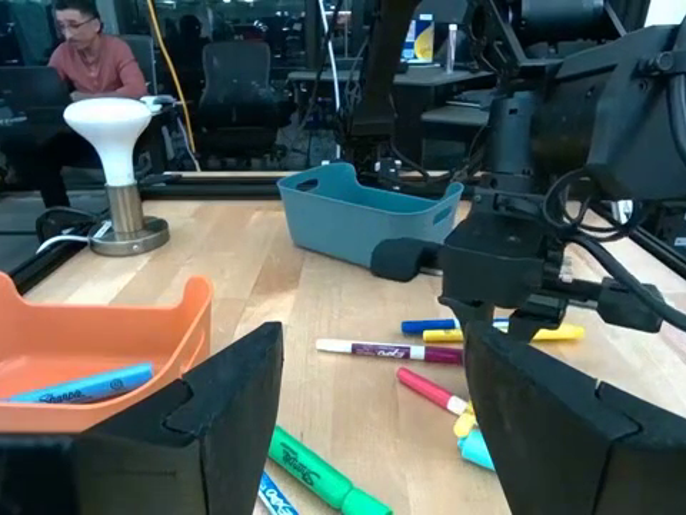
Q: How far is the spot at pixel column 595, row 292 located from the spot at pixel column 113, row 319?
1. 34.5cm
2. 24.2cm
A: 1.
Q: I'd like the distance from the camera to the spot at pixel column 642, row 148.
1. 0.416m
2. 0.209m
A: 2.
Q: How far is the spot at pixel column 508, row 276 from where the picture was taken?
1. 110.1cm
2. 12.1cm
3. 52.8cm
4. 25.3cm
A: 4.
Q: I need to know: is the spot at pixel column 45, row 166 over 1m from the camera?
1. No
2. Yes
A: 2.
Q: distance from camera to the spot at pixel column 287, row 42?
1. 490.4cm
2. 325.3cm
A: 2.
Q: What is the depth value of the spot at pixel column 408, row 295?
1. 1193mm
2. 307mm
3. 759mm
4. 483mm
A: 4.
